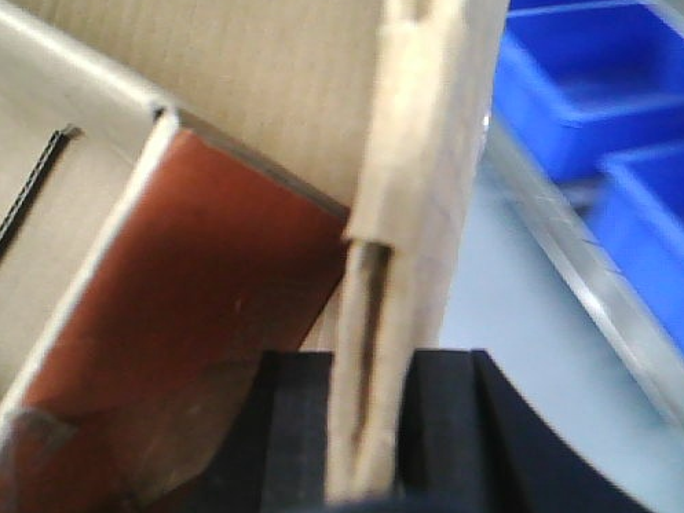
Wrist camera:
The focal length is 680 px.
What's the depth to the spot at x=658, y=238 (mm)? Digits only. 1011
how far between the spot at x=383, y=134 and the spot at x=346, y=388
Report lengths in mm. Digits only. 34
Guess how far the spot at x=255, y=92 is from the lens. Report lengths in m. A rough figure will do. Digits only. 0.28
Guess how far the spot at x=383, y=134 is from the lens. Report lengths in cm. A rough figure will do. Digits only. 9
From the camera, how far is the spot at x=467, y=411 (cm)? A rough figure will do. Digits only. 9
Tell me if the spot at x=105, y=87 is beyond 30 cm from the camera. Nope
